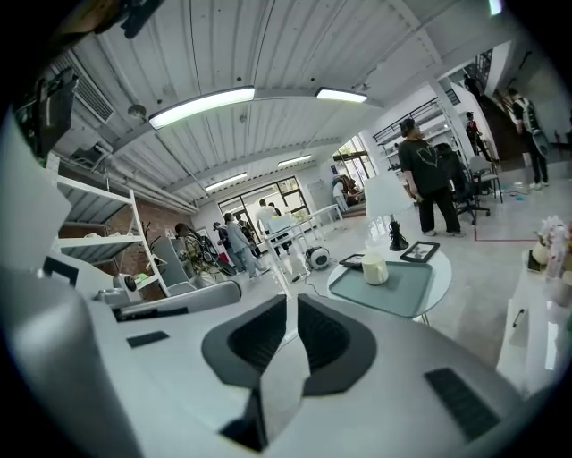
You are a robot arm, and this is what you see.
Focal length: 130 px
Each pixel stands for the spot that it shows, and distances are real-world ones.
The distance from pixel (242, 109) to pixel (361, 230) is 11 feet.
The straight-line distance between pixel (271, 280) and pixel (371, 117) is 16 feet.
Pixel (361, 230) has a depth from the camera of 10 feet.
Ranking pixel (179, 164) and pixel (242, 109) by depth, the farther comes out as pixel (179, 164).
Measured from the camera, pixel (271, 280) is 8 feet away.
